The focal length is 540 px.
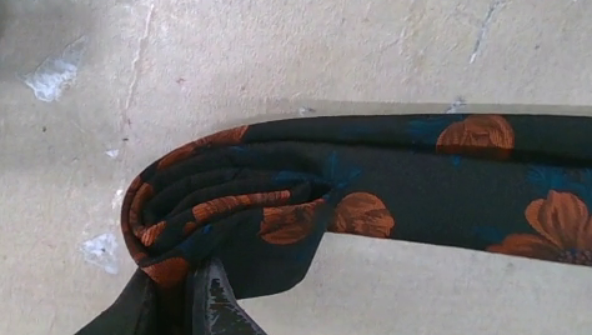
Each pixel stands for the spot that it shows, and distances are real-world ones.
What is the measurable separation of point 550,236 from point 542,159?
2.5 centimetres

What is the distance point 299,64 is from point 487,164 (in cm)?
6.6

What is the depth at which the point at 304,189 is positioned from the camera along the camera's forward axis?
163 millimetres

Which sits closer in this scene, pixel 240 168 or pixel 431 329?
pixel 240 168

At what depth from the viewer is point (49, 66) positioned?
179 mm

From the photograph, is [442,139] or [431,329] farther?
[431,329]

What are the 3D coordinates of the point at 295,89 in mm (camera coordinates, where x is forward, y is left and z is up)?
(180, 1, 26)

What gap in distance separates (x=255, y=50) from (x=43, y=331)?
15.0 centimetres

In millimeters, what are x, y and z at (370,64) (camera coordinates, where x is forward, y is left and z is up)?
(177, -23, 33)

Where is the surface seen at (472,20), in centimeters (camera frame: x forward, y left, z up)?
(17.2, -5.2, 4.4)

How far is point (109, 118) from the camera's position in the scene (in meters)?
0.184

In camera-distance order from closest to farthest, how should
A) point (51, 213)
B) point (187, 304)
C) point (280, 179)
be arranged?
1. point (187, 304)
2. point (280, 179)
3. point (51, 213)

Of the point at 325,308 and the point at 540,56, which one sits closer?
the point at 540,56

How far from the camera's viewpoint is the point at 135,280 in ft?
0.390

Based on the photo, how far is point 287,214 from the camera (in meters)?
0.155

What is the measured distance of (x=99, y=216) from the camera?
0.646 ft

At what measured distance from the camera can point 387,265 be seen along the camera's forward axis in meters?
0.200

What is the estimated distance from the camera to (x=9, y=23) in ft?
0.571

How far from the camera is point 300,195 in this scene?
0.161 meters

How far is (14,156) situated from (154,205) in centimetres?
8.1

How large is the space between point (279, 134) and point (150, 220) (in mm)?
53

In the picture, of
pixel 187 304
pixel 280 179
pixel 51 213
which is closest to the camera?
pixel 187 304

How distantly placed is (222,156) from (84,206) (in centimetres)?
6.9
